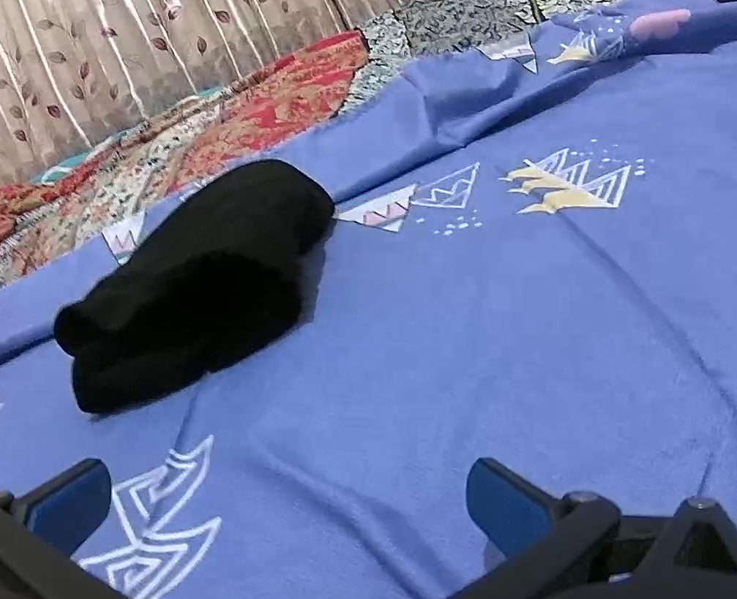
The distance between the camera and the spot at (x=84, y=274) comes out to 64.7 cm.
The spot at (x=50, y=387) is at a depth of 46.7 cm.
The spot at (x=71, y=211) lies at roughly 75.8 cm from the camera.
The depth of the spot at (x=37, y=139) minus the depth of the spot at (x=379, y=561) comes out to 112.3 cm.
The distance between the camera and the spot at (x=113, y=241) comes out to 66.4 cm.
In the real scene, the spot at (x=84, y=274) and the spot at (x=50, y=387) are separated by 22.5 cm, point to point.
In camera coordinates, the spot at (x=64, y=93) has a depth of 124.1 cm.
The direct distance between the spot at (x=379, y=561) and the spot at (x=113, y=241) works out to 62.5 cm.
